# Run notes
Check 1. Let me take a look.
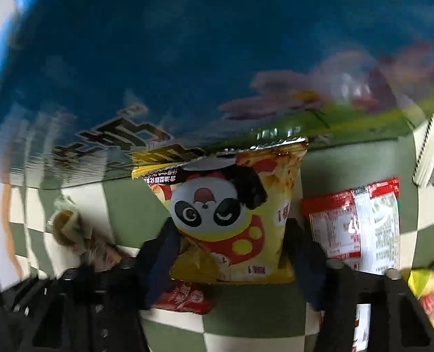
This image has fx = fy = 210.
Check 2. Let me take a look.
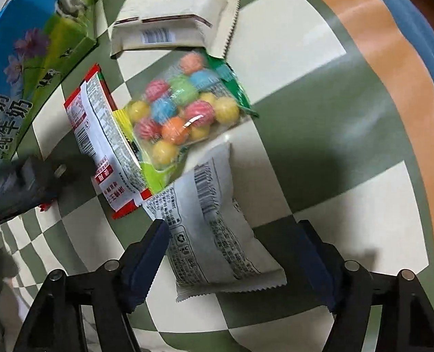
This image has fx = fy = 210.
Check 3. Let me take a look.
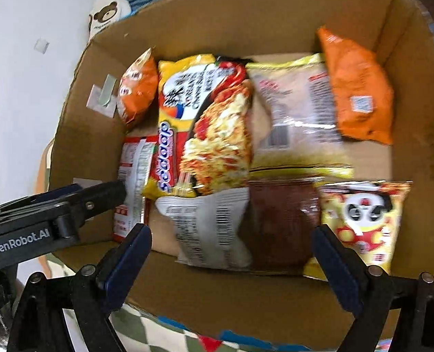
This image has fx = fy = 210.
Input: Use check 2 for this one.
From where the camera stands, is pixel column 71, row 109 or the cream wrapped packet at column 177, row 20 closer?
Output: The cream wrapped packet at column 177, row 20.
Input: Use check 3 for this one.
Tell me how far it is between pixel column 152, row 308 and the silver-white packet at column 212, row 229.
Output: 0.081 m.
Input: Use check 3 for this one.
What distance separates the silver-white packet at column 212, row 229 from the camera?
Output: 0.171 m.
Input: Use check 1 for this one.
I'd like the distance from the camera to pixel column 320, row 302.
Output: 0.065 m.
